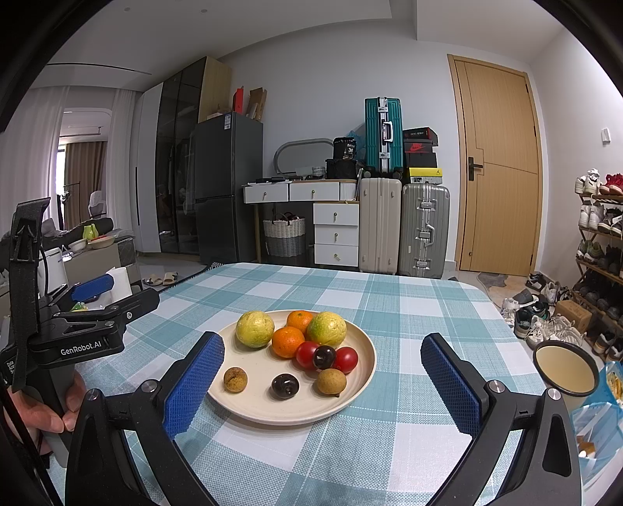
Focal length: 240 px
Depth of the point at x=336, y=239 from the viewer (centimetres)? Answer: approximately 188.0 centimetres
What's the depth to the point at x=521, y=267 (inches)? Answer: approximately 76.7 inches
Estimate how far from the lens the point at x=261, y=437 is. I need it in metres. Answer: approximately 0.172 metres
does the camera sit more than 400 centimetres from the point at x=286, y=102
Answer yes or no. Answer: no
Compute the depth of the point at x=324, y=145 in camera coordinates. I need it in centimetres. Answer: approximately 205.4 centimetres
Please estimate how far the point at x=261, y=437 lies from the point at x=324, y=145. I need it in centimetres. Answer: approximately 230.5 centimetres
